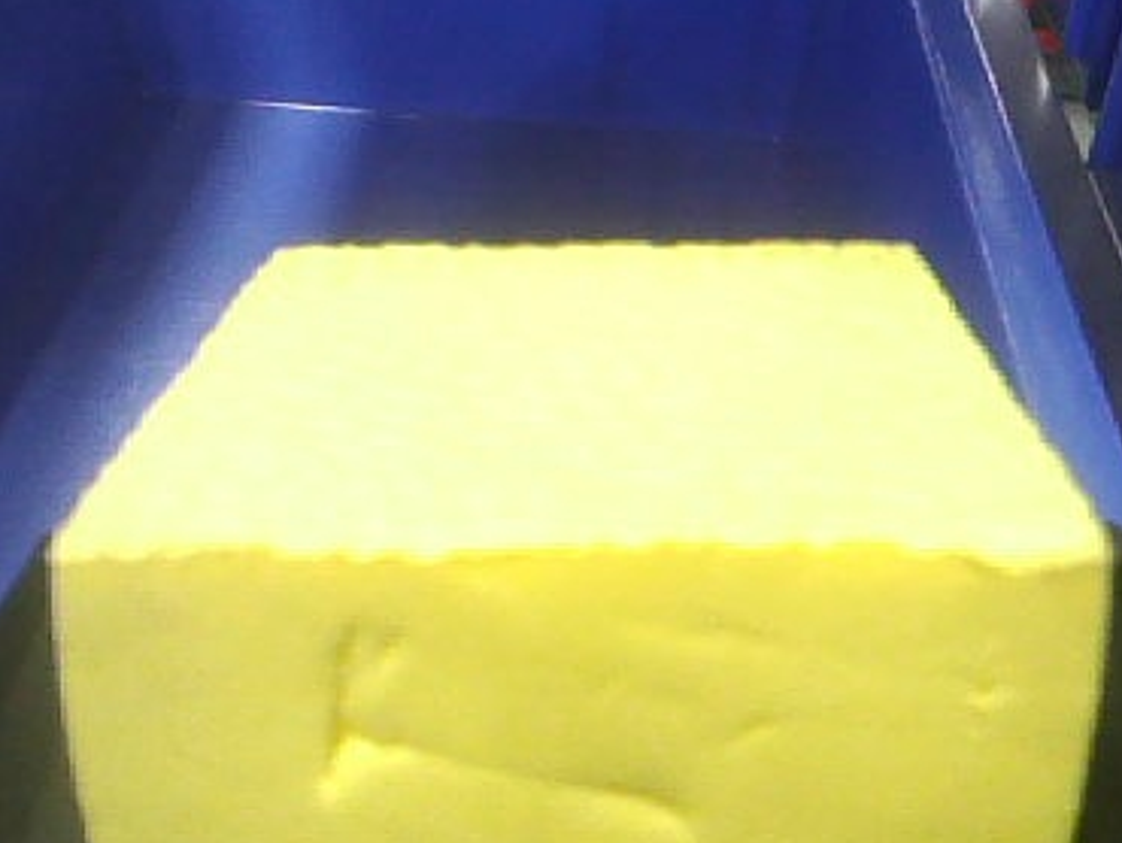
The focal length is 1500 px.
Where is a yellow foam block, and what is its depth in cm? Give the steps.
Location: (562, 623)
Edge pixels: (59, 624), (1105, 624)
Apparent size = 1105 - 59 = 1046 px
Real size ≈ 5.3 cm
Distance = focal length * real size / apparent size = 1500 * 5.3 / 1046 = 7.6 cm
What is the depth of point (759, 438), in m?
0.082
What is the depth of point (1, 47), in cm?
56.1
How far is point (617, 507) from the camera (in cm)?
7.5
